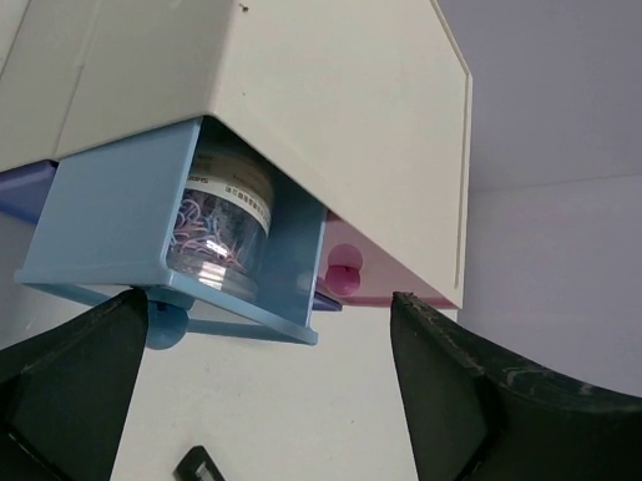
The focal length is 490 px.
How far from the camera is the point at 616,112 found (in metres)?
0.693

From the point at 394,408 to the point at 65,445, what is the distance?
558 millimetres

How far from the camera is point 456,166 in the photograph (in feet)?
1.060

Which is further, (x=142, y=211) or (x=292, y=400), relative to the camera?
(x=292, y=400)

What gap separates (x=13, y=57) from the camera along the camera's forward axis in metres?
0.230

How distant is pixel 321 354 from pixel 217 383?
0.143m

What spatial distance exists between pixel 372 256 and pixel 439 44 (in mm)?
154

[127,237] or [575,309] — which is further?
[575,309]

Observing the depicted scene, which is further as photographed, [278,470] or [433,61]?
[278,470]

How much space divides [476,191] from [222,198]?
2.866ft

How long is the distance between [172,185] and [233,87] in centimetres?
3.4

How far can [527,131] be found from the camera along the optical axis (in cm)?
76.0

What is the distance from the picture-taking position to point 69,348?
0.094 metres

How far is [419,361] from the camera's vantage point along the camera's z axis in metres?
0.117

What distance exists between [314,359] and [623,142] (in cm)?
59.8

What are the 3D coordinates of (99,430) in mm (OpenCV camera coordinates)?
(-51, 44, 108)

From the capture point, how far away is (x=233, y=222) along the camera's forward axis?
162mm

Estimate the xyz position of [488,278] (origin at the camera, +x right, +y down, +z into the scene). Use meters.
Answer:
(0.297, 0.069, 0.899)

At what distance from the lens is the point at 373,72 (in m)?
0.222

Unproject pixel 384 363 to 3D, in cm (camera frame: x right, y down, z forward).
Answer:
(7.5, 14.7, 59.0)

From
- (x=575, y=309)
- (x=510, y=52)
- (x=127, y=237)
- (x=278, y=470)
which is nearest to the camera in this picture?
(x=127, y=237)

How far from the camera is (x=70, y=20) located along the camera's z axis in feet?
0.670

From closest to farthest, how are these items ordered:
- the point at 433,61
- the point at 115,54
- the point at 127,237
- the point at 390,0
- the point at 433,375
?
the point at 433,375, the point at 127,237, the point at 115,54, the point at 390,0, the point at 433,61
